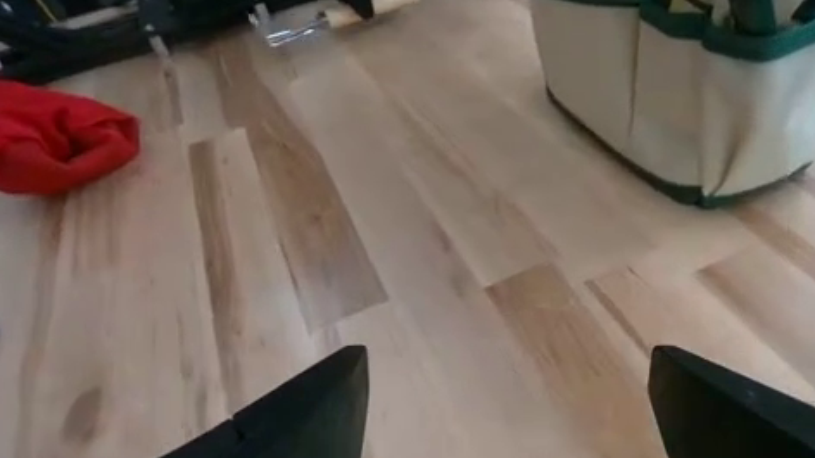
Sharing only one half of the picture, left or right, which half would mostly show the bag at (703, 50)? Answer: right
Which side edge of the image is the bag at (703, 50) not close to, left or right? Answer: left
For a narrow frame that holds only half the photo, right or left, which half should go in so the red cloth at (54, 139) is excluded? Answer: right
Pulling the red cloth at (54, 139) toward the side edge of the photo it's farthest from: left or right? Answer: right
